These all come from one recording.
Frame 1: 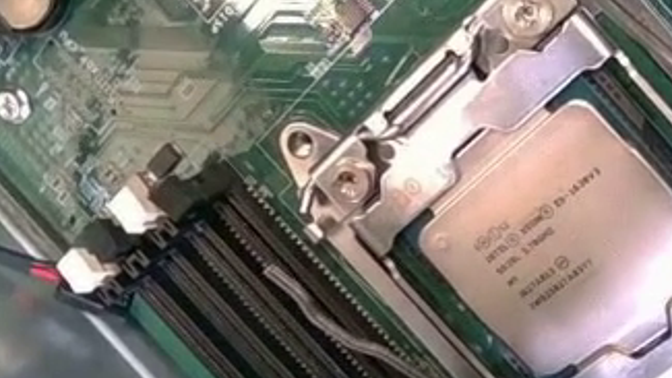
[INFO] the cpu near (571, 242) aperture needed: 5cm
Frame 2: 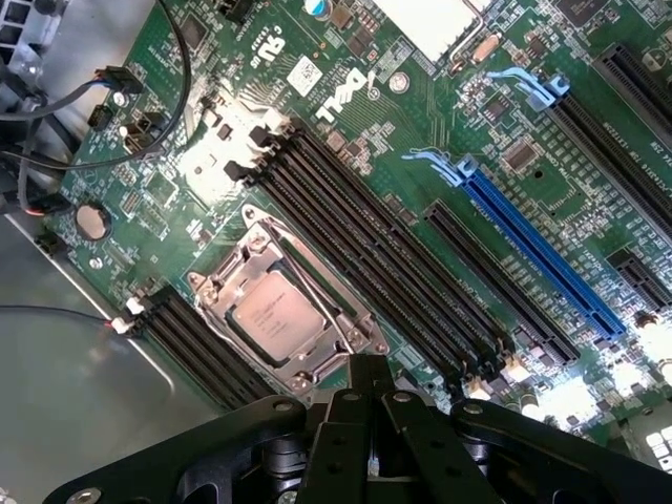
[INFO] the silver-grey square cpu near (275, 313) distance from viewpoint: 22cm
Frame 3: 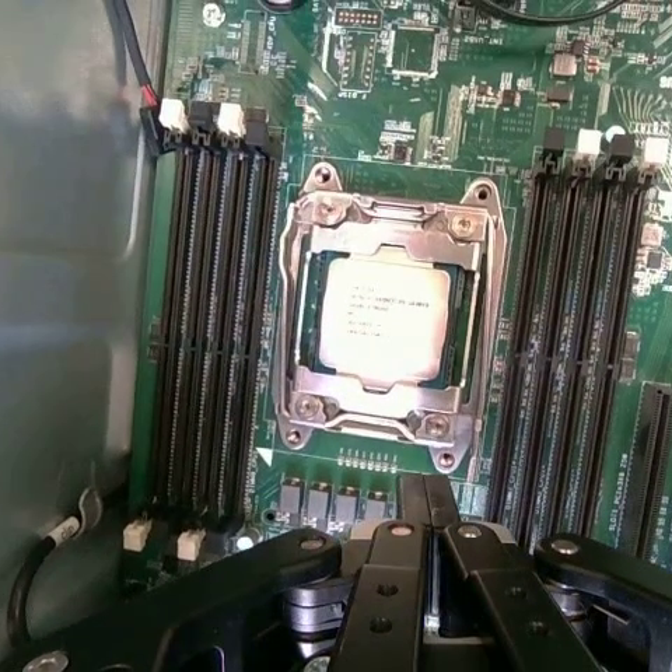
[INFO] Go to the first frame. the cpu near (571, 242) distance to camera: 15cm
